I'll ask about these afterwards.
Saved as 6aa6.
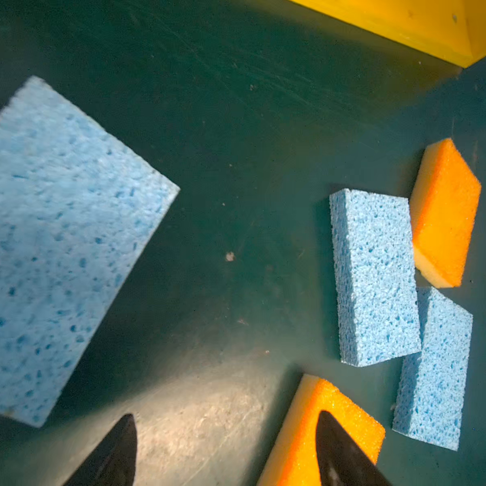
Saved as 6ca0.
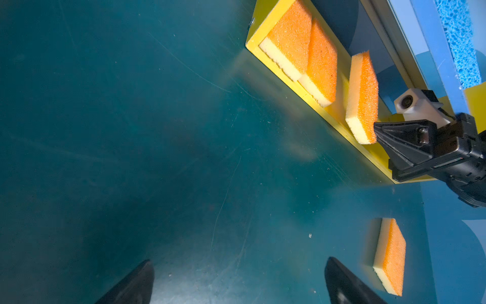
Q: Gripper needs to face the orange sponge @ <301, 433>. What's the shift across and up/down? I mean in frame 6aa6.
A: 0.047 m to the right and 0.068 m down
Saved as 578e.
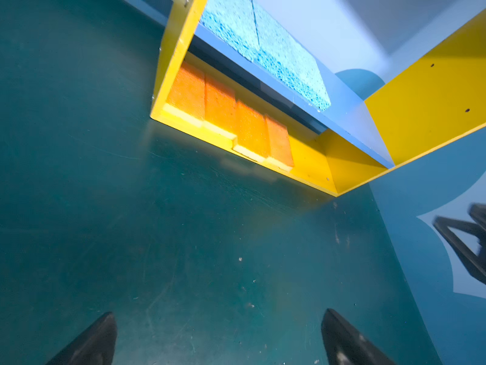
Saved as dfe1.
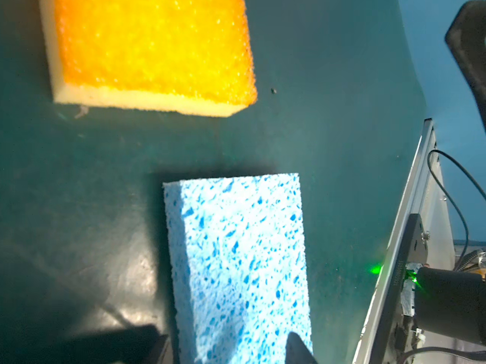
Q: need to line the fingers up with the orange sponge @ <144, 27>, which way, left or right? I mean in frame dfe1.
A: Left
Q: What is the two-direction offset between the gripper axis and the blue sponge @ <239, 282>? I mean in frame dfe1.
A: 0.006 m to the right and 0.011 m up
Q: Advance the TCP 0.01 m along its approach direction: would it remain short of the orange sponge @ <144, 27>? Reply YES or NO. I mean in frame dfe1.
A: YES
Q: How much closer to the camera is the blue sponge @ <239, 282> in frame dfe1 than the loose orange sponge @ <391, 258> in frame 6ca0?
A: 0.205 m
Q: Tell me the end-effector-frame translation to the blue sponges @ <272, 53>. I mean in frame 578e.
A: 0.071 m to the right, 0.124 m up and 0.243 m forward
